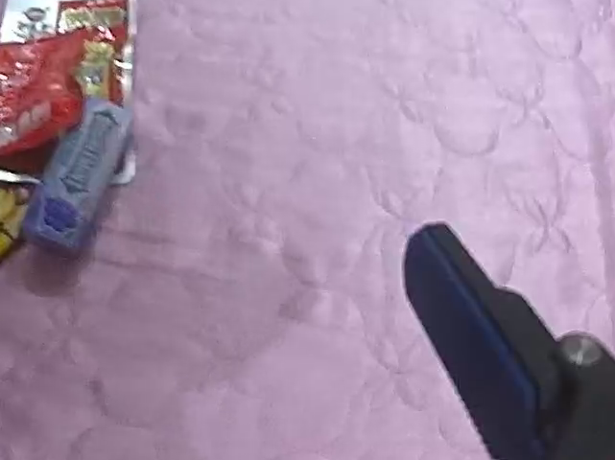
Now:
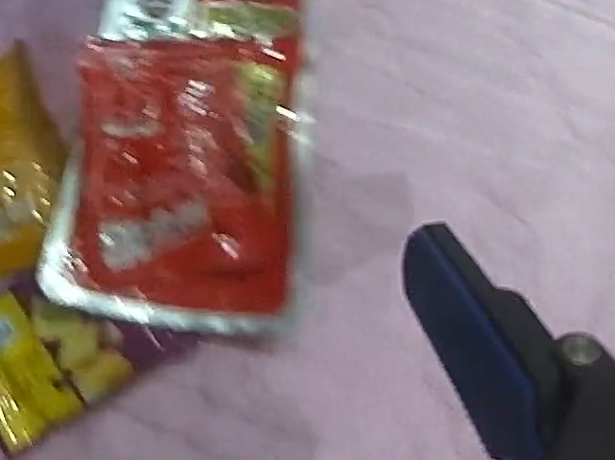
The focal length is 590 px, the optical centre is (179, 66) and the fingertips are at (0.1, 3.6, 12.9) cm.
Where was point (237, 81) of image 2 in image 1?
[84, 49]
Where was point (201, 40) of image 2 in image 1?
[63, 34]
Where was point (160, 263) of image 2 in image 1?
[47, 152]
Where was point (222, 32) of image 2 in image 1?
[76, 27]
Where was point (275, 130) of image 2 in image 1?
[108, 77]
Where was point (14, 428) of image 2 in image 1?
out of view
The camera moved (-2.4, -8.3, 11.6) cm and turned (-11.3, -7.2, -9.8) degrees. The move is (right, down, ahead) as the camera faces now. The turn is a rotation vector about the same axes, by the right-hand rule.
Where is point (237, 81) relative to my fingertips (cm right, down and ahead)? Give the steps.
In image 1: (84, 49)
Lens distortion: small
Without the rotation = (84, 49) rotated by (11.3, 7.2, 9.8) degrees = (172, -78)
Disparity in y = -78 − 81 = -159 px
Pixels from centre = -78 − 66 = -144 px
Depth = (focal length × move down − pixels from centre × move ahead) / disparity = (590 × (-8.3) − (-144) × 11.6) / (-159) = (-4897 − (-1670.4)) / (-159) = -3226.6 / (-159) = 20.3 cm
Right of the camera = (x − centre x) × depth / focal length = (237 − 179) × 20.3 / 590 = 2.0 cm
Down from the camera = (y − centre y) × depth / focal length = (81 − 66) × 20.3 / 590 = 0.5 cm
Offset = (right, down, depth) − fingertips = (2.0, 0.5, 20.3) − (0.1, 3.6, 12.9) = (1.9, -3.1, 7.4) cm
Between the fingers? no
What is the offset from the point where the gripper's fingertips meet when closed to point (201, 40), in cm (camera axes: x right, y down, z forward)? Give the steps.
In image 1: (63, 34)
Lens distortion: small
Without the rotation = (63, 34) rotated by (11.3, 7.2, 9.8) degrees = (153, -97)
Disparity in y = -97 − 40 = -137 px
Pixels from centre = -97 − 66 = -163 px
Depth = (focal length × move down − pixels from centre × move ahead) / disparity = (590 × (-8.3) − (-163) × 11.6) / (-137) = (-4897 − (-1890.8)) / (-137) = -3006.2 / (-137) = 21.9 cm
Right of the camera = (x − centre x) × depth / focal length = (201 − 179) × 21.9 / 590 = 0.8 cm
Down from the camera = (y − centre y) × depth / focal length = (40 − 66) × 21.9 / 590 = -1.0 cm
Offset = (right, down, depth) − fingertips = (0.8, -1.0, 21.9) − (0.1, 3.6, 12.9) = (0.7, -4.6, 9.0) cm
Between the fingers? no
